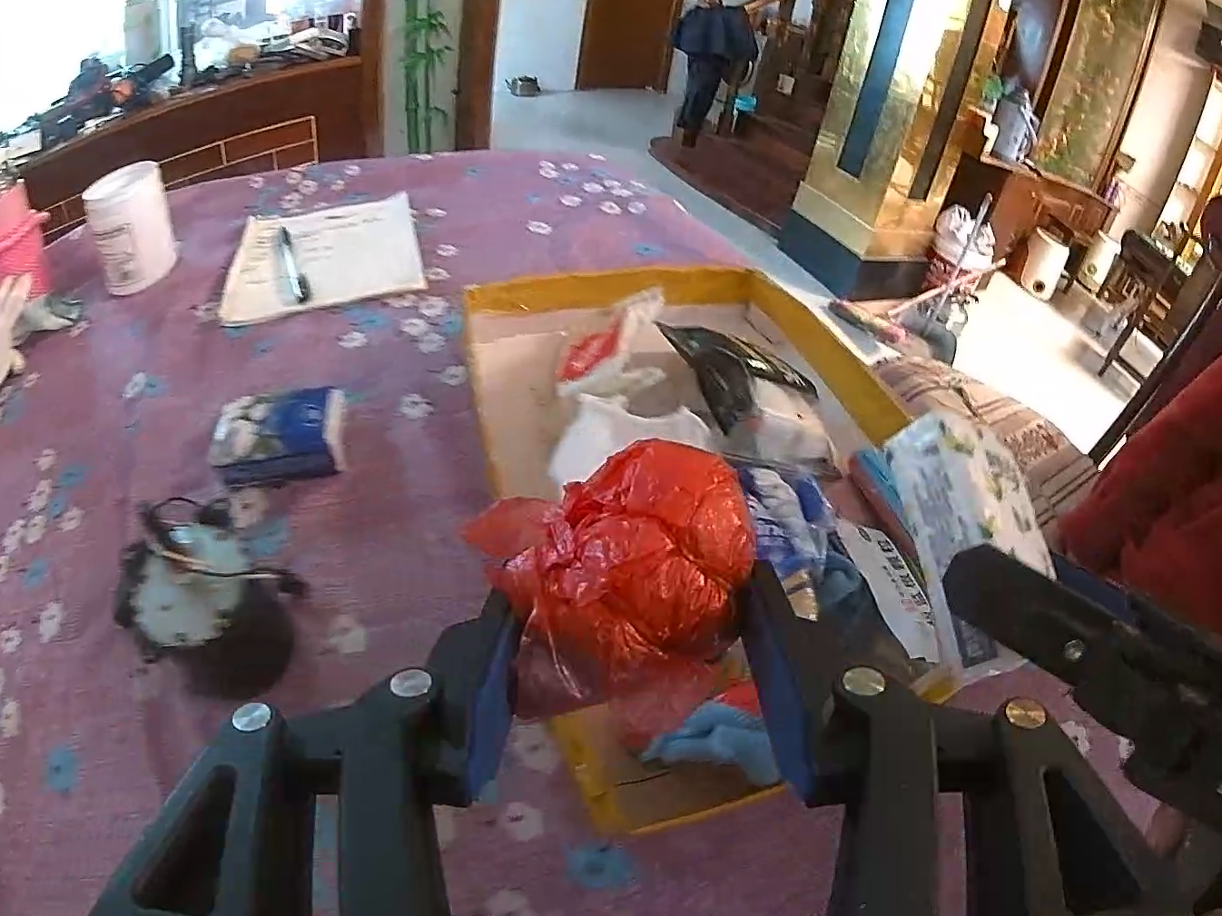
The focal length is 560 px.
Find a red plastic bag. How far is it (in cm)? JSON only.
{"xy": [628, 572], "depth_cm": 9.7}
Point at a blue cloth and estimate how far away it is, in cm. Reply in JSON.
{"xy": [719, 732], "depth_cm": 16.0}
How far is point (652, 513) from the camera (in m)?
0.106
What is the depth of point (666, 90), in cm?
454.3
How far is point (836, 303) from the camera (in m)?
2.006
